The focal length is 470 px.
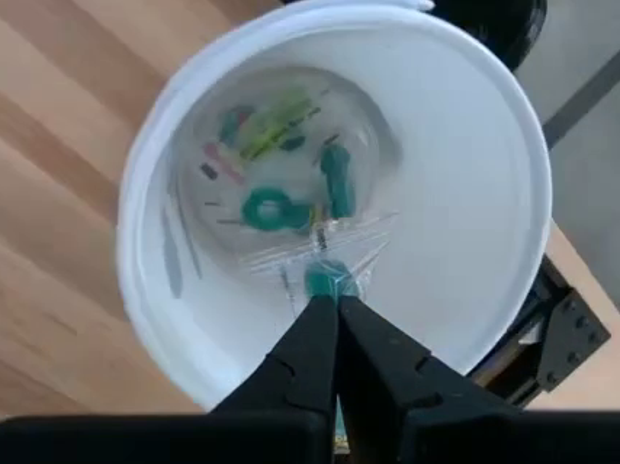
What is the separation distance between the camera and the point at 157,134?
0.128m

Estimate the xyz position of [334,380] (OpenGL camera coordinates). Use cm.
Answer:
(0.4, -2.2, -7.0)

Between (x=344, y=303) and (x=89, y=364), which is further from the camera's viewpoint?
(x=89, y=364)

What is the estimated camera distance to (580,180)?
4.573 feet

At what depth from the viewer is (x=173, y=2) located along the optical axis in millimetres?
218

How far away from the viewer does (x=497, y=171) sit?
17.0 centimetres

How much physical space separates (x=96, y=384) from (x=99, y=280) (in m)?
0.069

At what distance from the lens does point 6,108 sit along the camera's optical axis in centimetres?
21.5

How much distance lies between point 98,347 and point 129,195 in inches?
6.73

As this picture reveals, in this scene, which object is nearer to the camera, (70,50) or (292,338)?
(292,338)

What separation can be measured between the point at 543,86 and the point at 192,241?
4.178 feet

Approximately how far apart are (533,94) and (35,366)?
131.7cm

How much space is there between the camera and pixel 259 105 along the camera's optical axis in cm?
23.4

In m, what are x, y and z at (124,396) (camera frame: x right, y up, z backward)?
(-0.113, -0.101, -0.283)

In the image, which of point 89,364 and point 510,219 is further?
point 89,364

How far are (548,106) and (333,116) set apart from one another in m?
1.249

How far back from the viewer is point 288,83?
230 mm

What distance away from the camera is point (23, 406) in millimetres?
268

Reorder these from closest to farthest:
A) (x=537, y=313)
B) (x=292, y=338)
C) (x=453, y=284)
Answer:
1. (x=292, y=338)
2. (x=453, y=284)
3. (x=537, y=313)

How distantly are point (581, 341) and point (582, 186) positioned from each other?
4.088 ft

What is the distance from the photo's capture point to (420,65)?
15.3cm

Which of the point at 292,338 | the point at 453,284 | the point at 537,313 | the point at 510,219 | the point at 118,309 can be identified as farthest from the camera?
the point at 537,313

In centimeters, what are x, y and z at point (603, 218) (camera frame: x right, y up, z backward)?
(90.0, 4.2, -146.5)
